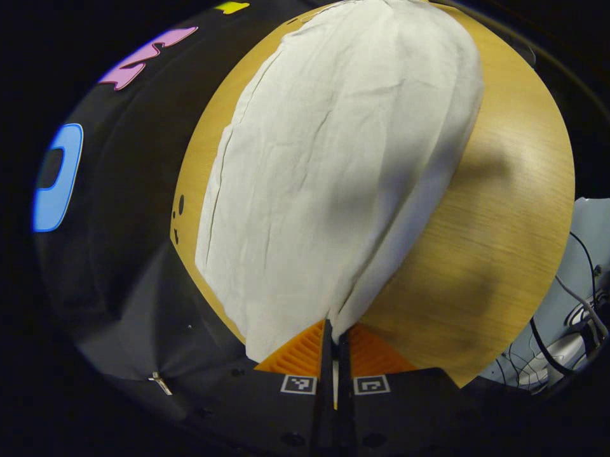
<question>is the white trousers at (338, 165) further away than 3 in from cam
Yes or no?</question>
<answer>yes</answer>
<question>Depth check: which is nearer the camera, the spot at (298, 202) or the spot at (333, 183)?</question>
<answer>the spot at (333, 183)</answer>
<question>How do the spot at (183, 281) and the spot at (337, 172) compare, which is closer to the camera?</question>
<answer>the spot at (337, 172)</answer>
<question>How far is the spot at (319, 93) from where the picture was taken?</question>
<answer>6.0 in</answer>
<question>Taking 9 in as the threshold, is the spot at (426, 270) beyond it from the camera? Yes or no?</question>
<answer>no</answer>
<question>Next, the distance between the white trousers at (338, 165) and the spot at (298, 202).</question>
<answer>1.8 in</answer>
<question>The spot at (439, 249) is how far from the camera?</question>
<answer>3.8 in</answer>
